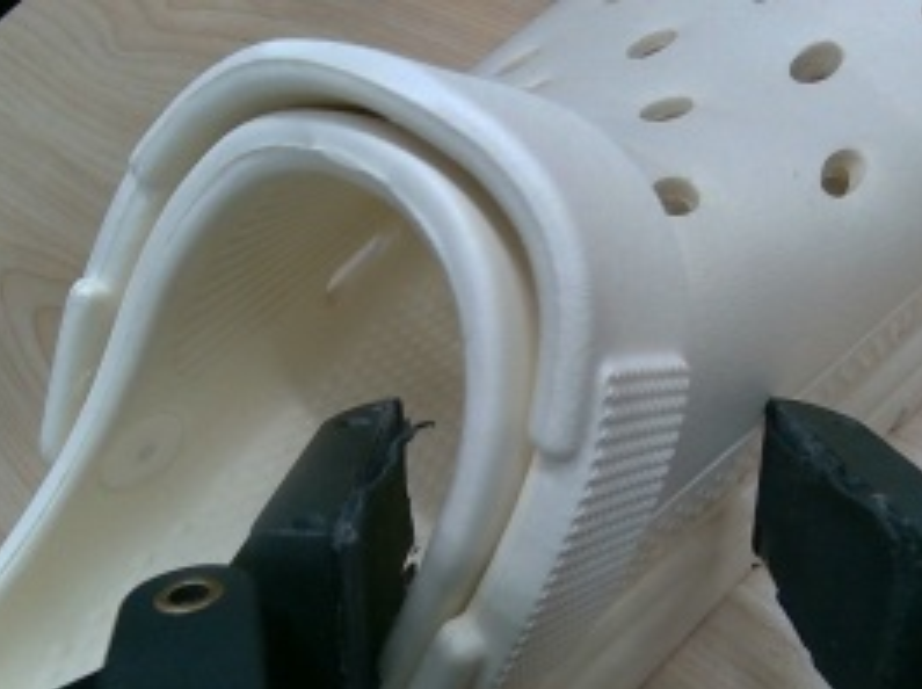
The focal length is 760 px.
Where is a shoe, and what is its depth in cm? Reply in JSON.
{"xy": [680, 217], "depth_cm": 8.1}
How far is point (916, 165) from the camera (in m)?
0.090
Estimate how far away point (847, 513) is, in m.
0.074
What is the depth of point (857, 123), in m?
0.090
